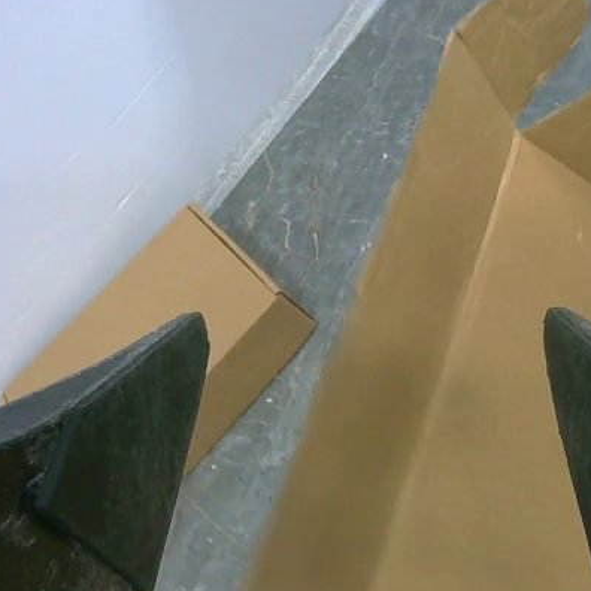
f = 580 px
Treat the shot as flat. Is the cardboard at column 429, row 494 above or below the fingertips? below
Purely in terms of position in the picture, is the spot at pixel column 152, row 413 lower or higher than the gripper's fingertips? lower
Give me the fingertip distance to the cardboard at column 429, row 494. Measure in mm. 86 mm
